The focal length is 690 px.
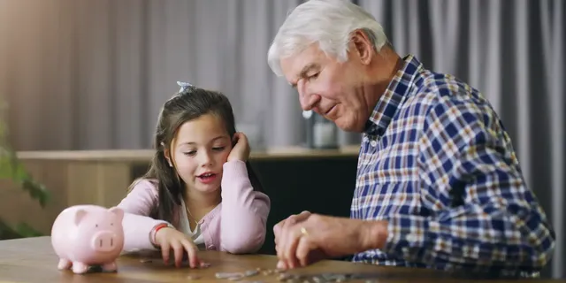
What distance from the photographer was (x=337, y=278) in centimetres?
109

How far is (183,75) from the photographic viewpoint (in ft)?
10.6

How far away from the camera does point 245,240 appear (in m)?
1.53

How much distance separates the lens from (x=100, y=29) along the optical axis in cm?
323

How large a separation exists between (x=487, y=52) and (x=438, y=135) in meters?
1.61

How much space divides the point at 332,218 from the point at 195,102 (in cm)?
78

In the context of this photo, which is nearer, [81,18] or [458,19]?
[458,19]

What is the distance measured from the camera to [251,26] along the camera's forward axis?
10.1 ft

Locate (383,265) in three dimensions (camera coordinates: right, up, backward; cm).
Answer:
(18, -22, -122)

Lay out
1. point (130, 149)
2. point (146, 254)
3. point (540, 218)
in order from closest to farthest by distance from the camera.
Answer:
point (540, 218)
point (146, 254)
point (130, 149)

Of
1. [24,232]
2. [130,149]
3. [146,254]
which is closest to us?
[146,254]

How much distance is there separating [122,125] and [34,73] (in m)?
0.45

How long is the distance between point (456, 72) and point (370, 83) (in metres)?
1.39

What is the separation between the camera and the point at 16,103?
310cm

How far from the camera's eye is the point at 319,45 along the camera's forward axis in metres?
1.37

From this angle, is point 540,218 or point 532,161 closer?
point 540,218

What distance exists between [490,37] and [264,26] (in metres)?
0.96

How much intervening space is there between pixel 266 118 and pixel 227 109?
126 centimetres

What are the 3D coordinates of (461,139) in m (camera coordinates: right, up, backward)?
(0.29, 0.00, -1.12)

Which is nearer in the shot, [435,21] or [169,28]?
[435,21]

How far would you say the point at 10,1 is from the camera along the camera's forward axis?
3090 mm

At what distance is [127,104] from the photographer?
3240 mm

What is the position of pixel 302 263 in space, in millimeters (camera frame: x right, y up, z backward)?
(30, -184, -1053)
